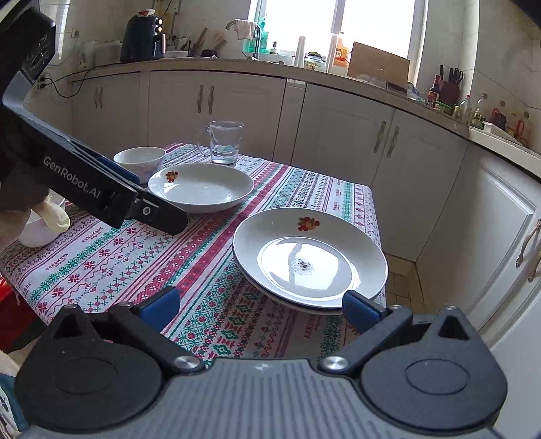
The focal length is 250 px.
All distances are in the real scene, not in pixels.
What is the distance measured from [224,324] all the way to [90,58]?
197.2 centimetres

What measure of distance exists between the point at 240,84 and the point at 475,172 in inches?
41.45

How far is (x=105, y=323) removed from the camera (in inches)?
3.04

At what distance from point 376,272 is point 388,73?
1.355 meters

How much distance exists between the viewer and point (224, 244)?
328mm

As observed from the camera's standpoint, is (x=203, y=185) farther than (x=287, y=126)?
No

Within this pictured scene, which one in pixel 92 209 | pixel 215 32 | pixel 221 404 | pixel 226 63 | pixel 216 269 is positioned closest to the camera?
pixel 221 404

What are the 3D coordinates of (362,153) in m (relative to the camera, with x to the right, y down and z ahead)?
(0.424, -0.337, 0.977)

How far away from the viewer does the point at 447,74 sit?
3.017 feet

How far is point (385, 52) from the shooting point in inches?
41.02

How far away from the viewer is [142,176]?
423mm

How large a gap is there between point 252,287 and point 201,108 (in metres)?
1.089

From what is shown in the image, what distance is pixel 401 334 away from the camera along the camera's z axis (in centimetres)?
7.2

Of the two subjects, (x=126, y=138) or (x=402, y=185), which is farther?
(x=126, y=138)

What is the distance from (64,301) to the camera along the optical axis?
20.2 cm

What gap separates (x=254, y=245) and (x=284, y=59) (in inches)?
55.46

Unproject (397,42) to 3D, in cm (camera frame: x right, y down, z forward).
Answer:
(82.6, -116.3, 103.9)

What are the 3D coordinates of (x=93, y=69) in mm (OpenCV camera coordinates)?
(-1084, -1047, 1082)

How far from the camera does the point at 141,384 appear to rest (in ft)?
0.149

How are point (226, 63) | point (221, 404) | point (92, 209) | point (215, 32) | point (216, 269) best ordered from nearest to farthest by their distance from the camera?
point (221, 404)
point (92, 209)
point (216, 269)
point (226, 63)
point (215, 32)

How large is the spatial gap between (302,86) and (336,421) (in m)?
1.092

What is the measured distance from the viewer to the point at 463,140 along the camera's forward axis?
759 mm

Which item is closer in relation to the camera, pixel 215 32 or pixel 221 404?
pixel 221 404
